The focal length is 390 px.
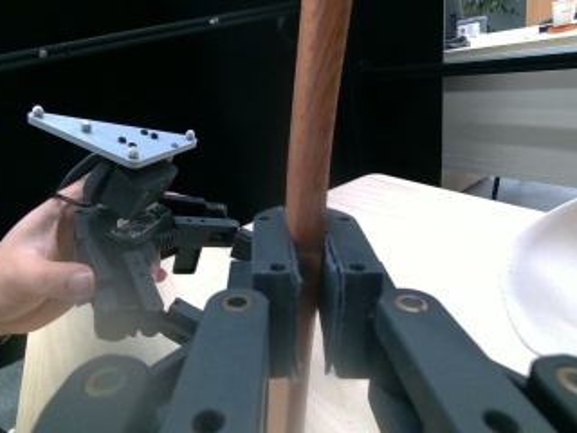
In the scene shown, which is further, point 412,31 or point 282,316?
point 412,31

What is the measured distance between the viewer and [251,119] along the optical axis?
1404mm

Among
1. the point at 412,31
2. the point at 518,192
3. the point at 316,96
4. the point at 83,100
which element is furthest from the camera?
the point at 518,192

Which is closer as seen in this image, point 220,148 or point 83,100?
point 83,100

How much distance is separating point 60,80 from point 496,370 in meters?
1.26

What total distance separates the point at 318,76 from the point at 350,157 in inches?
59.00

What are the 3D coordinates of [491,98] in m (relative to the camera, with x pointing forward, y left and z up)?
(1.453, -0.733, 0.429)

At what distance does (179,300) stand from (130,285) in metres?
0.03

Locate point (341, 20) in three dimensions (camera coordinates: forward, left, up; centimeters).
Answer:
(7.4, -1.0, 3.7)

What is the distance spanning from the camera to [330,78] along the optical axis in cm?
7.7

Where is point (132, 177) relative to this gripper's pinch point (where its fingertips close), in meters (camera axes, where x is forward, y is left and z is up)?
(0.105, 0.092, 0.030)

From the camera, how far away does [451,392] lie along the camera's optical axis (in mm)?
51

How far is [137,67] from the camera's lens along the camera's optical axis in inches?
45.01

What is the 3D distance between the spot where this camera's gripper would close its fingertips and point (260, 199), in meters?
1.40

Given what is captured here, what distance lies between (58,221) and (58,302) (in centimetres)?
6.0

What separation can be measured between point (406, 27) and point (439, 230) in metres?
1.00

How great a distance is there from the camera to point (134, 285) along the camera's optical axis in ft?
0.67

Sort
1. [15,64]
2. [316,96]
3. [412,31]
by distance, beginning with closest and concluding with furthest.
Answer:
[316,96] < [15,64] < [412,31]

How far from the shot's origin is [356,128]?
1.47 meters

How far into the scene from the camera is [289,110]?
1.49 metres

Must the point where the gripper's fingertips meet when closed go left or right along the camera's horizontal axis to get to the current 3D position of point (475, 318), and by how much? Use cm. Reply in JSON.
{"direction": "right", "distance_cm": 15.7}

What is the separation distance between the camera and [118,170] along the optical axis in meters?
0.21

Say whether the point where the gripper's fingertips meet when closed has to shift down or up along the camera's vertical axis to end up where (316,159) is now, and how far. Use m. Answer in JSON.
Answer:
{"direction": "up", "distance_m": 0.020}

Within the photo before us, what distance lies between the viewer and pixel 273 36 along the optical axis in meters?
1.38

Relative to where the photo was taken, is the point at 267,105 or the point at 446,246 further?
the point at 267,105

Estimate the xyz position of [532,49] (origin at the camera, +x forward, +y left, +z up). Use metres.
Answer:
(1.106, -0.670, 0.459)

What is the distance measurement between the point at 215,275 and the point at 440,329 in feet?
1.49
